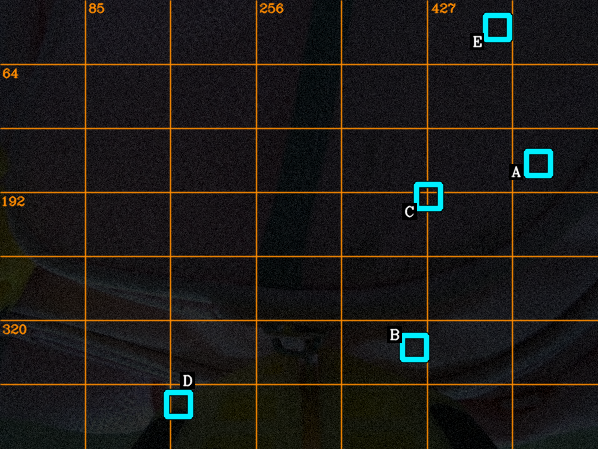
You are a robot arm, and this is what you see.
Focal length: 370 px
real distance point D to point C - 2.6 inches
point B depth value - 4.2 inches
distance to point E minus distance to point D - 0.8 inches
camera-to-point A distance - 3.2 inches
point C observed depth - 3.2 inches
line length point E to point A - 1.4 inches
